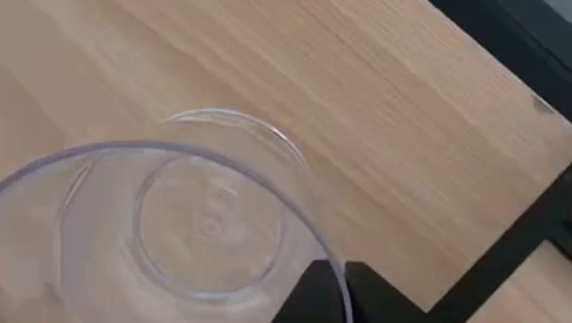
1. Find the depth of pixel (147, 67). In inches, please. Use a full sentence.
The distance from the camera to pixel (147, 67) comes out to 9.4 in.
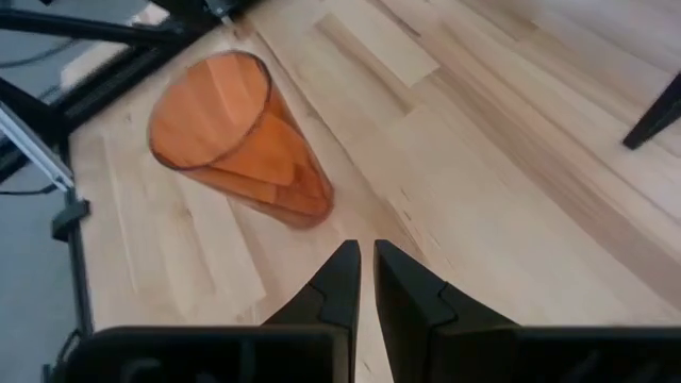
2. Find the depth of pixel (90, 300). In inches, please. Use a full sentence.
The distance from the camera to pixel (90, 300) comes out to 15.2 in.
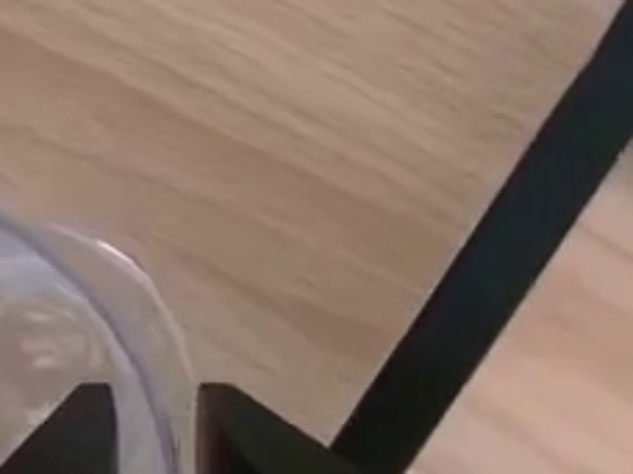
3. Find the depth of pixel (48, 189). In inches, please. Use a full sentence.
The distance from the camera to pixel (48, 189) comes out to 6.6 in.
